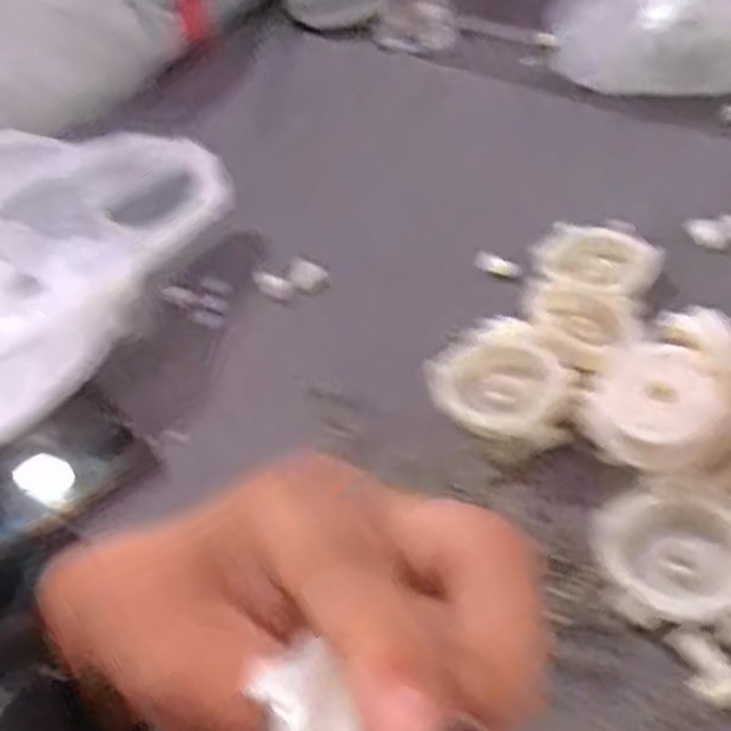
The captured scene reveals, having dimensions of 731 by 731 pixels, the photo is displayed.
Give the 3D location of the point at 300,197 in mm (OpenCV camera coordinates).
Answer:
(-52, -135, 699)

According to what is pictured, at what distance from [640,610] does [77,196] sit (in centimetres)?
37.1

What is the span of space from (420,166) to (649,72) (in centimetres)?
20.3

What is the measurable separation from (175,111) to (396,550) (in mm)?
629

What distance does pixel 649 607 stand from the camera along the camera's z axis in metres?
0.321

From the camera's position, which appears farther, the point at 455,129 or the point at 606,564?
the point at 455,129

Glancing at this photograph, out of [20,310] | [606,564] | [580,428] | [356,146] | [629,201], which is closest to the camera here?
[606,564]

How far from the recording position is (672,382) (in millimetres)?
367

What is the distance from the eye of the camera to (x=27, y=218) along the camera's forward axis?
0.474m

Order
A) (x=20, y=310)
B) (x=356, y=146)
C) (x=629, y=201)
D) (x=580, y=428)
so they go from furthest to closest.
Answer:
(x=356, y=146) > (x=629, y=201) > (x=20, y=310) > (x=580, y=428)

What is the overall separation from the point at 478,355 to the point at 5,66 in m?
0.457

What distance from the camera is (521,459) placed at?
1.247 feet

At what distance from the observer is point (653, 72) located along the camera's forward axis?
0.576m

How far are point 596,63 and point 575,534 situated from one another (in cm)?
39.8

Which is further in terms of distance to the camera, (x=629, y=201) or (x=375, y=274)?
(x=375, y=274)

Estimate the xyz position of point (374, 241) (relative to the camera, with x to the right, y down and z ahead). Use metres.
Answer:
(0.008, -0.102, 0.712)

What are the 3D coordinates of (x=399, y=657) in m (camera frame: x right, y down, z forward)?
(0.005, 0.044, 0.133)

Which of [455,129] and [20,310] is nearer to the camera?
[20,310]

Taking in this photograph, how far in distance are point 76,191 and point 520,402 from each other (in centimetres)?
28.5

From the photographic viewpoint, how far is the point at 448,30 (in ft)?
2.313

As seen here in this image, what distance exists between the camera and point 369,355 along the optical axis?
2.345 ft

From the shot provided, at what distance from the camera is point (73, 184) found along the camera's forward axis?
501mm

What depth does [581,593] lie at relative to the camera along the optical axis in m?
0.326
